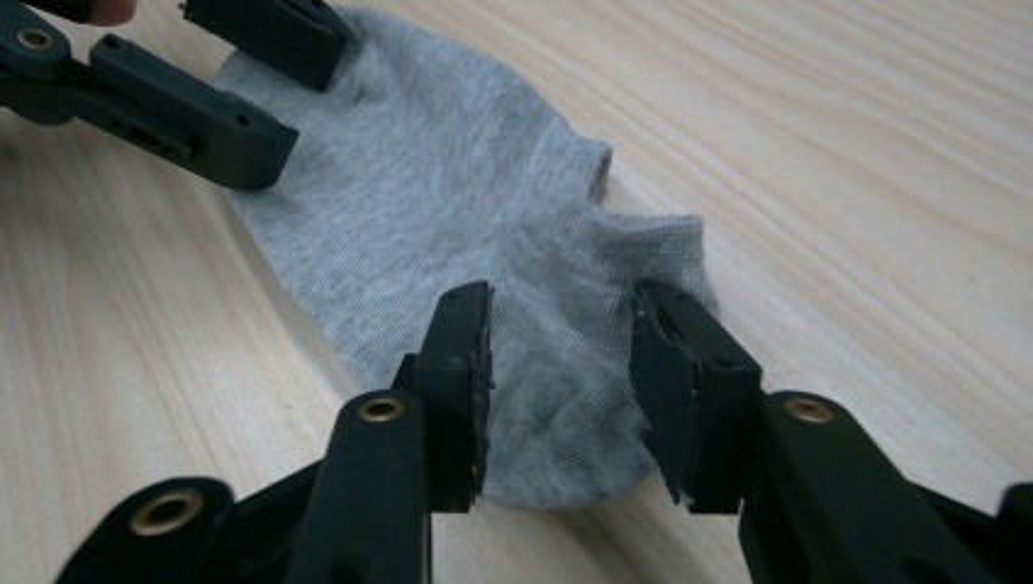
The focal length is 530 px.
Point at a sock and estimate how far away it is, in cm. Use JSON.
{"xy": [412, 193], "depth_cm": 14.3}
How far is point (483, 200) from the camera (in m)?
0.131
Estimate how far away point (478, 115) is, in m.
0.133
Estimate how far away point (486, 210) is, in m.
0.129
